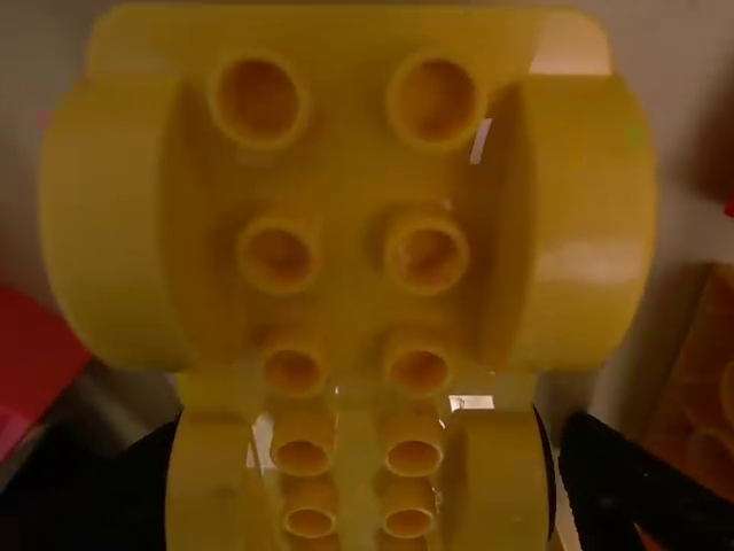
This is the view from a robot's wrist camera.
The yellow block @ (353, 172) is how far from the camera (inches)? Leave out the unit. 2.1
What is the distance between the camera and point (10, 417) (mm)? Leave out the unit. 70
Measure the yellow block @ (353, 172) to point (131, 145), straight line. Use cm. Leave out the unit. 2.3
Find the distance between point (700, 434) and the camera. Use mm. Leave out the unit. 80
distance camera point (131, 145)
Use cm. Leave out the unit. 4.4
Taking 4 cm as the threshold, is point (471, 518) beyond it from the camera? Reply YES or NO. YES.
